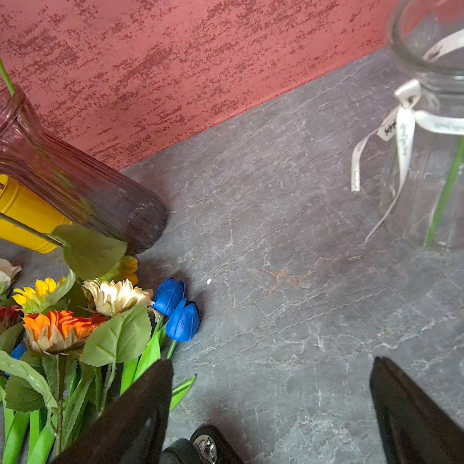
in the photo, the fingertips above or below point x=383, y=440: above
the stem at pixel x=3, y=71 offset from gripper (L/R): left: 0.253 m
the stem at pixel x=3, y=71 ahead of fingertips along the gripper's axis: 0.216 m
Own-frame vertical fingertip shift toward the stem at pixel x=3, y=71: up
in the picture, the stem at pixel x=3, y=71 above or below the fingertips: above
